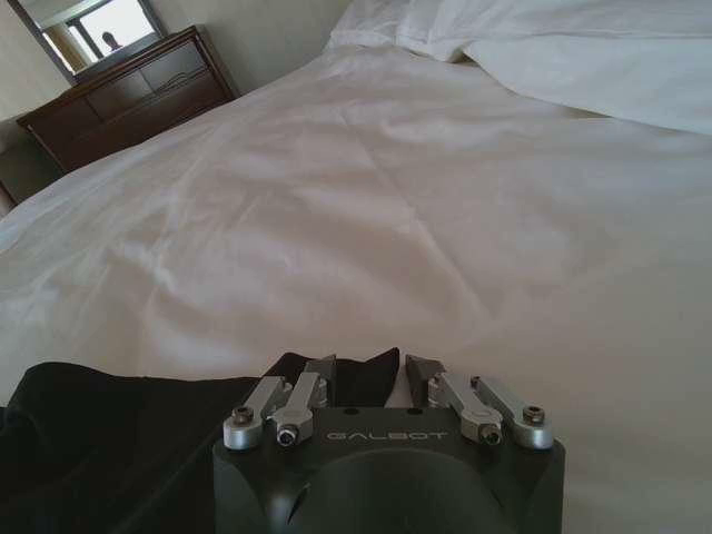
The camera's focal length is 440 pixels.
dist pixel (463,47) to pixel (617,340)? Report lengths in inches. Reply in plain English.
Answer:
The straight-line distance between pixel (463,47) and pixel (617,340) is 17.8 inches.
what depth is pixel (617,340) at
Report lengths in inches. Reply in plain English.
Answer:
The estimated depth of pixel (617,340) from the camera is 6.6 inches.
I want to know how far pixel (463,47) is from the camera. Report lengths in inches. Reply in plain English.
Answer:
The range from the camera to pixel (463,47) is 20.1 inches.
